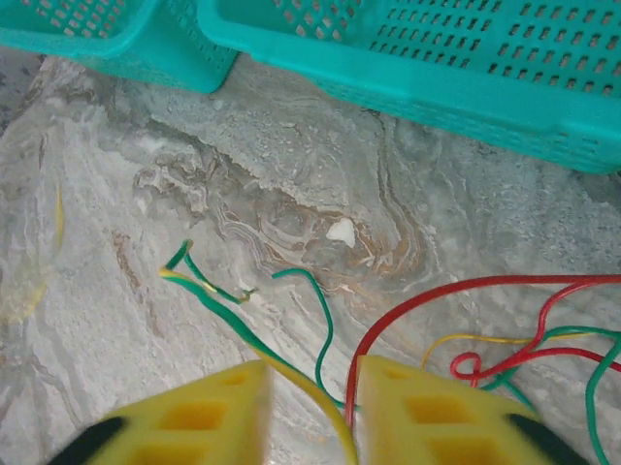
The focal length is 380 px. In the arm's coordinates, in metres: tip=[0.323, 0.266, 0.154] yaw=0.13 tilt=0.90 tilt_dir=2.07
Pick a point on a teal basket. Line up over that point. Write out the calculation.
Teal basket: at (149, 41)
Going straight down, the gripper lands at: (419, 378)
Gap right in the image: about -0.134 m
Gap up in the image: about 0.214 m
Image right, in the arm's axes = (cos(yaw), sin(yaw)) = (cos(0.13), sin(0.13)) = (0.992, 0.130)
Image up, in the arm's axes = (-sin(yaw), cos(yaw)) = (-0.130, 0.992)
Move = gap right * image right + gap up * image up = -0.134 * (0.992, 0.130) + 0.214 * (-0.130, 0.992) = (-0.161, 0.195) m
Goal = tip + move = (0.323, 0.266) + (-0.161, 0.195) = (0.162, 0.461) m
Length of the move = sqrt((-0.161)^2 + 0.195^2) = 0.253 m
Already lined up (within 0.02 m)? 0.253 >= 0.02, so no
